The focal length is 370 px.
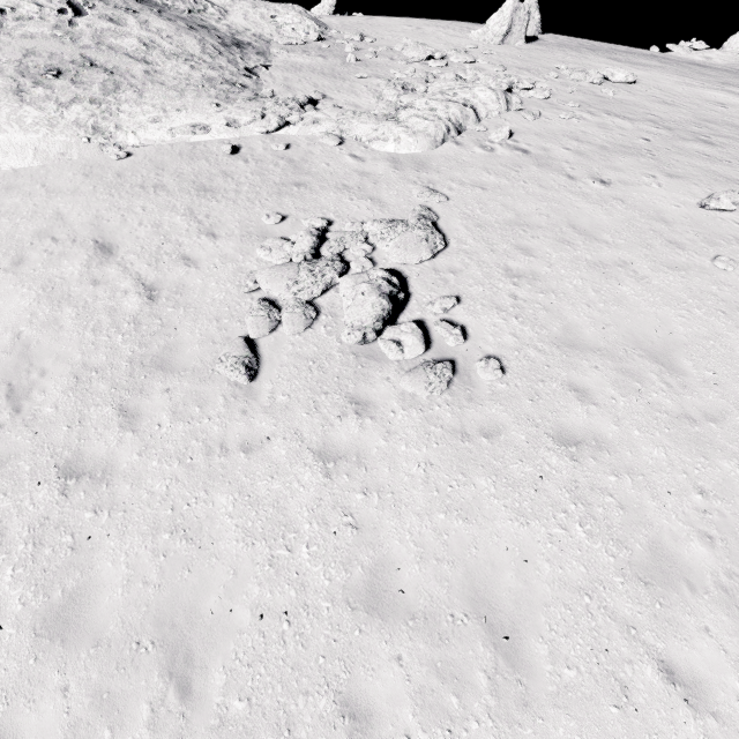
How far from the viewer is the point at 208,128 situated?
1315cm

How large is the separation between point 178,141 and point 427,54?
15.4 m

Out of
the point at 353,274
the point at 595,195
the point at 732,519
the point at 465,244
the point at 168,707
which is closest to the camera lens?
the point at 168,707

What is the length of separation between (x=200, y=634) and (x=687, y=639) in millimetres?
6558

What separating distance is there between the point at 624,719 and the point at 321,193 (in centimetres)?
1246

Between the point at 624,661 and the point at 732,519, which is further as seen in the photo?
the point at 732,519

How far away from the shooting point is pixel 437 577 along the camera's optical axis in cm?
534

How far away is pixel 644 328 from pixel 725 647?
5.68 meters

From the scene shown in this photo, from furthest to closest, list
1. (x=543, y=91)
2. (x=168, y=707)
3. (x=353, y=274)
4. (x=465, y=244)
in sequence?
1. (x=543, y=91)
2. (x=465, y=244)
3. (x=353, y=274)
4. (x=168, y=707)

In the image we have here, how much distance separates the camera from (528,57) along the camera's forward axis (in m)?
22.1

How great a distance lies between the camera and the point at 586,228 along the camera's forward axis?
10195mm

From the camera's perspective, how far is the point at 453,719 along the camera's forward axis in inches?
179

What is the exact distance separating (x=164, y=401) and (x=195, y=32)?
20.0m

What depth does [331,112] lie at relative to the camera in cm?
1433

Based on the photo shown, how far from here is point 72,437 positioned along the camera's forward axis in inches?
254

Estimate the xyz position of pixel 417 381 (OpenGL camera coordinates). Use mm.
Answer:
(908, -230, -7004)

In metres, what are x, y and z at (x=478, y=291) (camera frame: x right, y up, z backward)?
(2.55, 1.82, -8.64)

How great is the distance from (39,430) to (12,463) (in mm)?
630

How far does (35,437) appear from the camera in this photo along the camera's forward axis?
254 inches

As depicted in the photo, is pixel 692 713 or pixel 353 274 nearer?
pixel 692 713

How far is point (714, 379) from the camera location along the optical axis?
23.9ft

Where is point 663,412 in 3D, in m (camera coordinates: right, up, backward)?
(5.46, -0.80, -6.86)

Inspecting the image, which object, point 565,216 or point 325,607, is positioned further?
point 565,216
